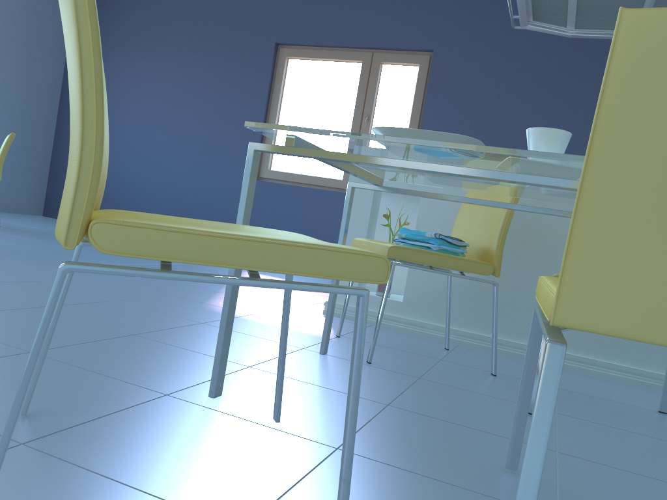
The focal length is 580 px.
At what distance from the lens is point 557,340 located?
0.71 m

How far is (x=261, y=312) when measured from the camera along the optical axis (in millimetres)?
2440

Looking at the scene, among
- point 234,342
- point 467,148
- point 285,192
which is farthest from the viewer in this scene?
point 285,192

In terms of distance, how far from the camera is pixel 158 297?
7.77 ft

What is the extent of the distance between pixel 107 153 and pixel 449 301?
1.57m

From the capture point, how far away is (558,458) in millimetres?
1229

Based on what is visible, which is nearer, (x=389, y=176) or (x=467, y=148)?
(x=467, y=148)

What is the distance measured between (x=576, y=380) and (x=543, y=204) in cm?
71

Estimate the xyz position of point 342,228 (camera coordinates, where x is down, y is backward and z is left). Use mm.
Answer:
(-66, -1812, -30)

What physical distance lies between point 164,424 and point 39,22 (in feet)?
19.8

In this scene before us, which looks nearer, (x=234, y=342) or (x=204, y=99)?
(x=234, y=342)

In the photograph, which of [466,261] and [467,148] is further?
[466,261]

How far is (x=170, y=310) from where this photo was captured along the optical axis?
7.05 ft

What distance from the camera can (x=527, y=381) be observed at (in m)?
1.08

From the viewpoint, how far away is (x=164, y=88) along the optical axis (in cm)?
570

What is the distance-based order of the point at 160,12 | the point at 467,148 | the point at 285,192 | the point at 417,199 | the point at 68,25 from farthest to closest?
the point at 160,12, the point at 285,192, the point at 417,199, the point at 467,148, the point at 68,25

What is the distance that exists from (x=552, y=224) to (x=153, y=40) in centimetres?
478

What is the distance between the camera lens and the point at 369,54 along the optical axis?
16.4 feet

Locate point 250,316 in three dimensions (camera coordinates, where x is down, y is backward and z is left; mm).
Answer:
(264, -2303, 331)

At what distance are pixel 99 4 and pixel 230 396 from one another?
5969 millimetres

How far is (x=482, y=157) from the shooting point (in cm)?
108

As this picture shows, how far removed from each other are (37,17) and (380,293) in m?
5.14

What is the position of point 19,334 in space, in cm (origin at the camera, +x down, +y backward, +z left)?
(22, -149, 81)
